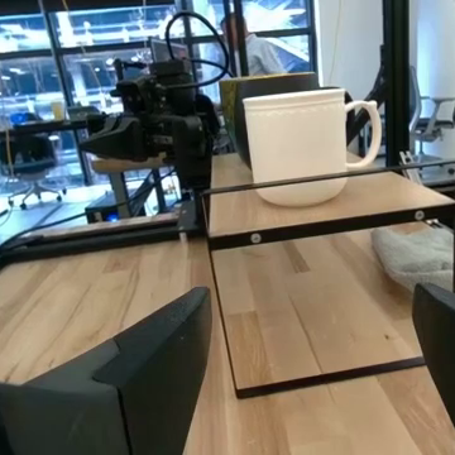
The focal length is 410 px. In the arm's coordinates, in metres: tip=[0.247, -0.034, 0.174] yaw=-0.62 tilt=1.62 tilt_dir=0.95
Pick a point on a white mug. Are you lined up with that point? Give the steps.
White mug: at (295, 120)
Where the gripper would land if lowered vertically: below the picture
Gap right in the picture ≈ 0.011 m
Gap up in the picture ≈ 0.244 m
Picture right, in the arm's axes = (cos(yaw), sin(yaw)) = (cos(-0.62), sin(-0.62)) = (0.814, -0.581)
Picture up, in the arm's axes = (-sin(yaw), cos(yaw)) = (0.581, 0.814)
Move = gap right * picture right + gap up * picture up = 0.011 * (0.814, -0.581) + 0.244 * (0.581, 0.814) = (0.151, 0.192) m
New position = tip + move = (0.247, -0.034) + (0.151, 0.192) = (0.398, 0.158) m
Distance to move = sqrt(0.151^2 + 0.192^2) = 0.244 m
Lined up (within 0.02 m)? 0.244 >= 0.02, so no
